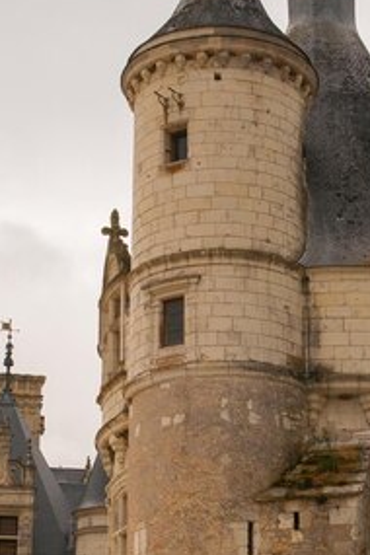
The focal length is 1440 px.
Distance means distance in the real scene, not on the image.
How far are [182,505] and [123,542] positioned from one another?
16.5 ft

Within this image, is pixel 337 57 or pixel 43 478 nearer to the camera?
pixel 337 57

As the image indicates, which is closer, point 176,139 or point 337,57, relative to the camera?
point 176,139

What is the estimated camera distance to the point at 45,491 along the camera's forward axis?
41.5 meters

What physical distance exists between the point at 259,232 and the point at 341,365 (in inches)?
110

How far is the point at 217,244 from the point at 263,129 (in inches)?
97.2

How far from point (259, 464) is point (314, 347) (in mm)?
2746

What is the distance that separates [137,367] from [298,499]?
13.4ft

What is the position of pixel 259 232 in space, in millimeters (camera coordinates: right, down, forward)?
(1347, -801, 25946)

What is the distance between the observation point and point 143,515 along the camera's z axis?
81.0ft

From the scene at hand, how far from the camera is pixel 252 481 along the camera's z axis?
78.9 ft

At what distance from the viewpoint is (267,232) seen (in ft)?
85.5

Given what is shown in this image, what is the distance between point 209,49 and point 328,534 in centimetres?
906

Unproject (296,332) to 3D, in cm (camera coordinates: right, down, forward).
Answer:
(202, 98, 2589)

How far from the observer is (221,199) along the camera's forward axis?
2592cm

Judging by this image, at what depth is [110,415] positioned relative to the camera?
29359 millimetres

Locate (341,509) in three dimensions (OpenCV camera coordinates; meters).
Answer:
(2.60, 3.84, 23.63)

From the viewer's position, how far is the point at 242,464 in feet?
79.2

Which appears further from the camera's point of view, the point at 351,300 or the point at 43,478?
the point at 43,478

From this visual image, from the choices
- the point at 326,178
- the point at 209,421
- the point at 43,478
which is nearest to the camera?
the point at 209,421

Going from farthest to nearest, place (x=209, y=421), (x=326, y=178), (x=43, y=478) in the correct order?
1. (x=43, y=478)
2. (x=326, y=178)
3. (x=209, y=421)

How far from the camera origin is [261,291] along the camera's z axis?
25.5 metres

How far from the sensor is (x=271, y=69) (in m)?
26.9
